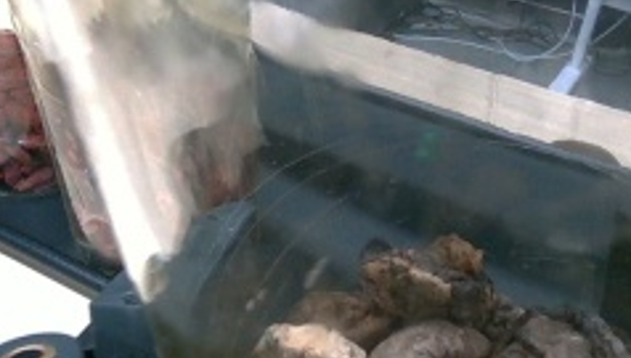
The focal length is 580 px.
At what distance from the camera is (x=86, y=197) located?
204 mm

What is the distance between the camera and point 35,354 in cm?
6.9

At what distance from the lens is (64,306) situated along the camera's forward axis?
9.14 inches

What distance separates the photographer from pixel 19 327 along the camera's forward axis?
225 mm

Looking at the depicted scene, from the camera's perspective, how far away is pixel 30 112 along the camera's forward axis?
246 mm

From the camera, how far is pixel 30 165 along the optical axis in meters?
0.259
